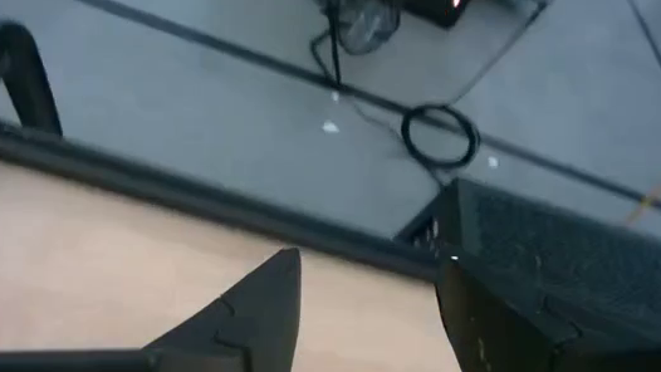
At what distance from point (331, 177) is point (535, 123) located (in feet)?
4.038

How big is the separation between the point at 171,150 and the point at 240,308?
4.098 feet

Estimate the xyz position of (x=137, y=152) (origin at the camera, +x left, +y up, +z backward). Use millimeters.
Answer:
(563, 97, -1180)

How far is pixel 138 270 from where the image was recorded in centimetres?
24.8

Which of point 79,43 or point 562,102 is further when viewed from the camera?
point 562,102

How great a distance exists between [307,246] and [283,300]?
208 mm

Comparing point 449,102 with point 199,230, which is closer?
point 199,230

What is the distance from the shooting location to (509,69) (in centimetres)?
220.1

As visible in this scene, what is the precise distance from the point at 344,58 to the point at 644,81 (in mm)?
2281

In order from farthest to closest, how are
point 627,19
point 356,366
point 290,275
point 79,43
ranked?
1. point 627,19
2. point 79,43
3. point 356,366
4. point 290,275

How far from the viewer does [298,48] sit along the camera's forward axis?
166.9 cm

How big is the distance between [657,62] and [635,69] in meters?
0.417

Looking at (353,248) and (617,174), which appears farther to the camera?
(617,174)

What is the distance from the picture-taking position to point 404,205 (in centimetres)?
141.5

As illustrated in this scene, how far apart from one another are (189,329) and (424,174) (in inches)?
59.64

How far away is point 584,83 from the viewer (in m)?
2.423

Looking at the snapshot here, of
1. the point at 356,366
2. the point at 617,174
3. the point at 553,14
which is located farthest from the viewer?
the point at 553,14

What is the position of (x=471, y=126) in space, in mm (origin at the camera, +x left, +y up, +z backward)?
(-621, 262, -1788)

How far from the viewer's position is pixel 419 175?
1.516 m

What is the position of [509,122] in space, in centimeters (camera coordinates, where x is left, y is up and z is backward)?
(-85.2, 30.2, -193.4)

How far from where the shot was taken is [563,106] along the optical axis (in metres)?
2.193

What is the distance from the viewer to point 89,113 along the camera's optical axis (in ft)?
3.909

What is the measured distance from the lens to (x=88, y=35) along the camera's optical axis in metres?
1.346
